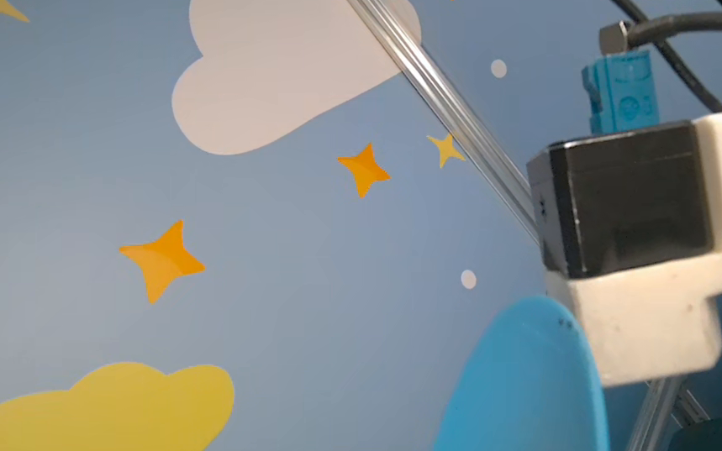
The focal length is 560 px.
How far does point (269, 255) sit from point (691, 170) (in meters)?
0.577

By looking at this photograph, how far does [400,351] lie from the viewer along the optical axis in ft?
2.215

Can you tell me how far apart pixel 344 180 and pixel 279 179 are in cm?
7.9

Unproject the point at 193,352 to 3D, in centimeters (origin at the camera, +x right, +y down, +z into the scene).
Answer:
(-14.3, 10.8, 58.7)

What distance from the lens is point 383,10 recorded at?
2.748ft

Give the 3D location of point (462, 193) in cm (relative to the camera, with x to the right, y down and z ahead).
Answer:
(14.9, -4.0, 80.7)

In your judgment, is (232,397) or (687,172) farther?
(232,397)

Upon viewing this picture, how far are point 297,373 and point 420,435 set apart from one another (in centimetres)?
15.3

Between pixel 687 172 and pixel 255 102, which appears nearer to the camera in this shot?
pixel 687 172

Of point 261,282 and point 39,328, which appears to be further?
point 261,282

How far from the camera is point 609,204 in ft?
0.329

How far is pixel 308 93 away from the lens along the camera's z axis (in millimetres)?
751

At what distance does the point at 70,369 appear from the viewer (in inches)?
21.49

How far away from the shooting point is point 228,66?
715mm

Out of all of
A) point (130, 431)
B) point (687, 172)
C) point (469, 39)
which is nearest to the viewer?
point (687, 172)

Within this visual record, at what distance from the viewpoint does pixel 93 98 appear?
0.637 metres

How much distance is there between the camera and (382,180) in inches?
29.69

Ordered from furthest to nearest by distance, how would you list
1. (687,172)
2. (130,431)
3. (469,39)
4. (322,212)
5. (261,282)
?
(469,39)
(322,212)
(261,282)
(130,431)
(687,172)

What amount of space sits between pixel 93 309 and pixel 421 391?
330mm

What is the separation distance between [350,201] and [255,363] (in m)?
0.209

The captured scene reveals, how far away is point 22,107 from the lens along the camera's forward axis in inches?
23.88

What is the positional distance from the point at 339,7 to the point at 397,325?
0.430 meters

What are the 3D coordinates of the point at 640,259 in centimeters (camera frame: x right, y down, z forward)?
(5.3, 0.7, 9.9)
